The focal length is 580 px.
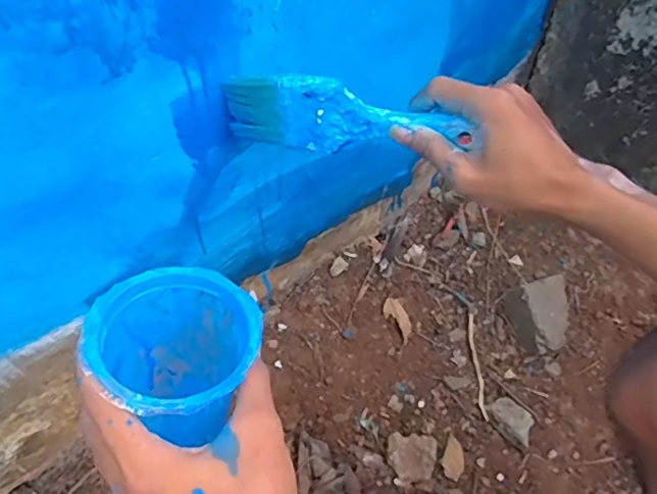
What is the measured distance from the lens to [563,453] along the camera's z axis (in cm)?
67.3

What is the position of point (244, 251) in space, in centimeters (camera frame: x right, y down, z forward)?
(-9.1, 0.5, 62.8)

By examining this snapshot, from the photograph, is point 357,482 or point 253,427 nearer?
point 253,427

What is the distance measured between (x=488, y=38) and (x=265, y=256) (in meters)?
0.353

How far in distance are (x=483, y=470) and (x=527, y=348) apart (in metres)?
0.153

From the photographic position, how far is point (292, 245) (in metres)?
0.675

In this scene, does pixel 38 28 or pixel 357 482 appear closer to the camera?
pixel 38 28

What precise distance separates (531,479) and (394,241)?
328 mm

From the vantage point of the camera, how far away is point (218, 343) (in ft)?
1.246

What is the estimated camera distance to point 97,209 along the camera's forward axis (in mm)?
446

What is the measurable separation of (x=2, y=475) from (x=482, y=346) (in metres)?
0.538

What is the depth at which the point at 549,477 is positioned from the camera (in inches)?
26.13

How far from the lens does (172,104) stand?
0.426 metres

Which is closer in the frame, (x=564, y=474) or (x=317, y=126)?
(x=317, y=126)

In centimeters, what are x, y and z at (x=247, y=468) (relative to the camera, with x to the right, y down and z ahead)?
(-4.0, 11.0, 28.9)

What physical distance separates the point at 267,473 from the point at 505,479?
1.501 feet

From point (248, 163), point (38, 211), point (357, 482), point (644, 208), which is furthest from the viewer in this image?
point (357, 482)

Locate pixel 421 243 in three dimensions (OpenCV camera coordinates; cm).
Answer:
(12.4, -0.5, 77.4)

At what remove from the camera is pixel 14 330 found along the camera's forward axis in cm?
46.7

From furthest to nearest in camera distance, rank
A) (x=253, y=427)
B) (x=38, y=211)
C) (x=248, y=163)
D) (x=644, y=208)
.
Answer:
(x=248, y=163) > (x=38, y=211) > (x=644, y=208) > (x=253, y=427)

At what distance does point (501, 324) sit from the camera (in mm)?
717

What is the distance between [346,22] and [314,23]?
0.040m

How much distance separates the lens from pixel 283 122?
45.2 cm
